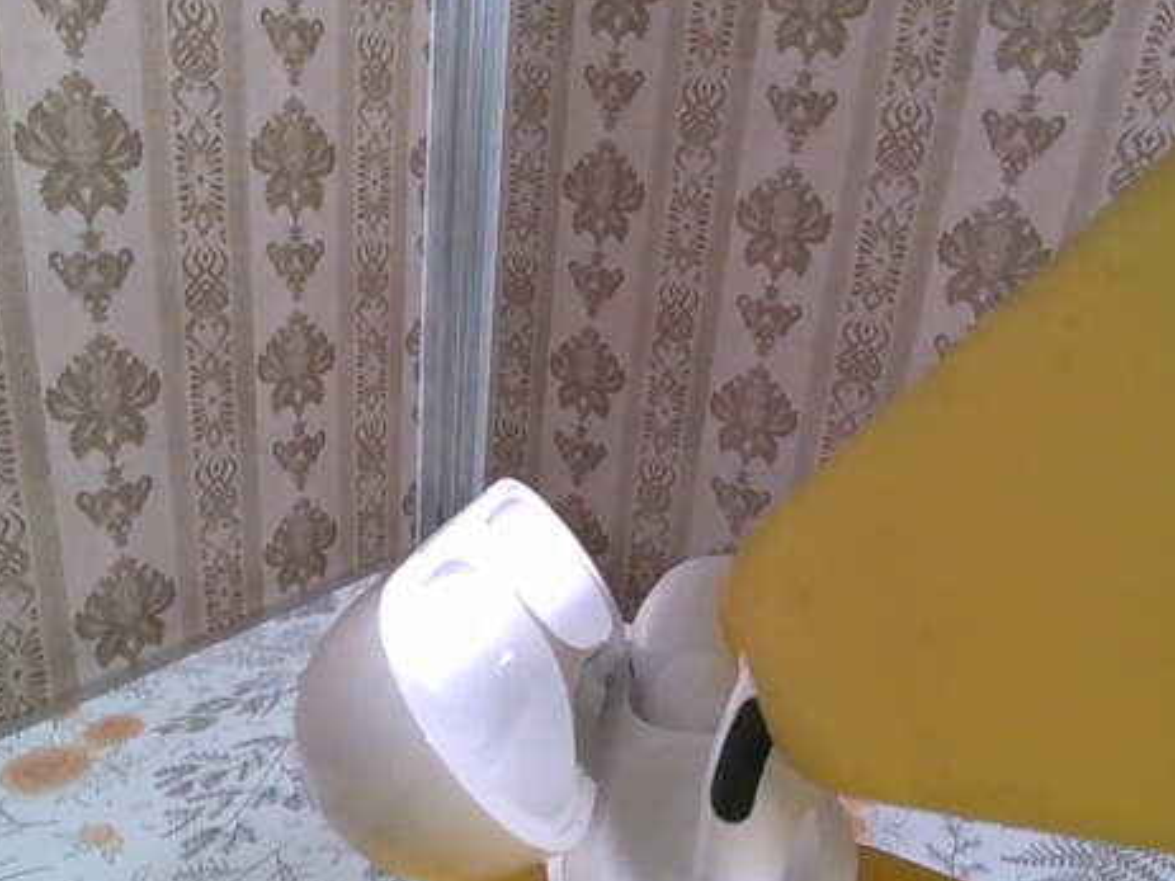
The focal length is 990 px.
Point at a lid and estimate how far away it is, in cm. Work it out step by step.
Location: (437, 689)
Edge pixels: (376, 592), (584, 828)
Apparent size = √((584 - 376)² + (828 - 592)²) = 315 px
Physical size ≈ 2.0 cm
Depth = focal length · physical size / apparent size = 990 · 2.0 / 315 = 6.3 cm
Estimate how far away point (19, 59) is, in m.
0.475
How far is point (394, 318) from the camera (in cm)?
75.6
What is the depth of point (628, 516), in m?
0.785
